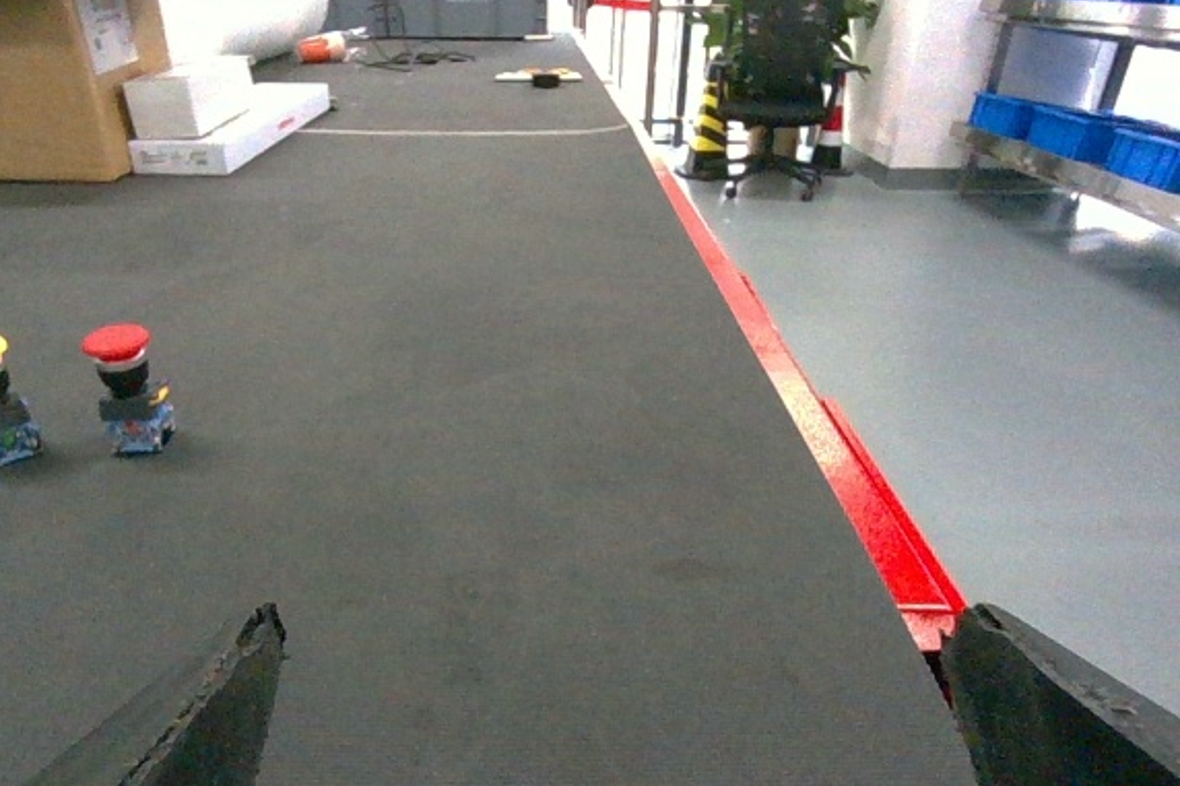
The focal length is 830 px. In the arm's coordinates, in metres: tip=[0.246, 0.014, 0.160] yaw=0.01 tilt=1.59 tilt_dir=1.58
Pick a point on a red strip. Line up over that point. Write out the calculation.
Red strip: pixel (929, 601)
Spot straight below the gripper: below the image
Error right in the image ≈ 0.196 m
Error up in the image ≈ 0.260 m
Image right, in the arm's axes = (cos(yaw), sin(yaw)) = (cos(0.01), sin(0.01)) = (1.000, 0.010)
Image up, in the arm's axes = (-sin(yaw), cos(yaw)) = (-0.010, 1.000)
Move = error right * image right + error up * image up = 0.196 * (1.000, 0.010) + 0.260 * (-0.010, 1.000) = (0.193, 0.262) m
Goal = tip + move = (0.246, 0.014) + (0.193, 0.262) = (0.439, 0.276) m
Distance to move = sqrt(0.193^2 + 0.262^2) = 0.325 m
Lined up before moving (within 0.02 m)? 0.325 >= 0.02, so no
